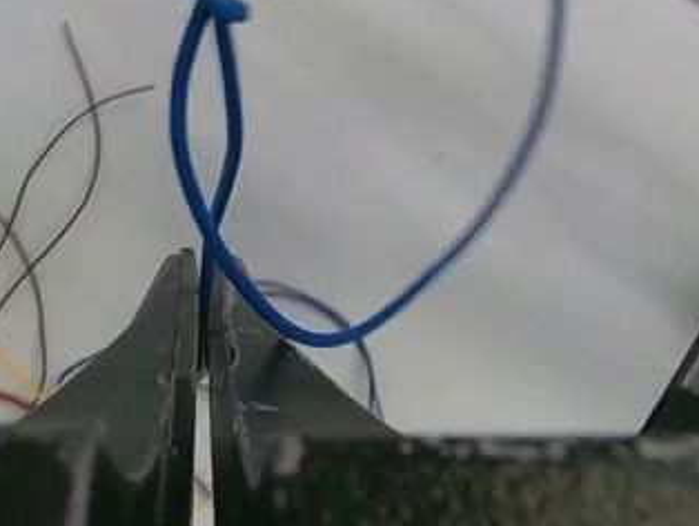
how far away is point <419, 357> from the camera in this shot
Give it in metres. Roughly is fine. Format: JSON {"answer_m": 0.44}
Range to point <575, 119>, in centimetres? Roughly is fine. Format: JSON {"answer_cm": 56}
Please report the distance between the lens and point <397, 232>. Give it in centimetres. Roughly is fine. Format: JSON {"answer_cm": 48}
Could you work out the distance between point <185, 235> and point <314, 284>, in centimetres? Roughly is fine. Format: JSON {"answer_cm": 7}
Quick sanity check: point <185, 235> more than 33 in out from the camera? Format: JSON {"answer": false}
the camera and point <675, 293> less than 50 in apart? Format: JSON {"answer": true}
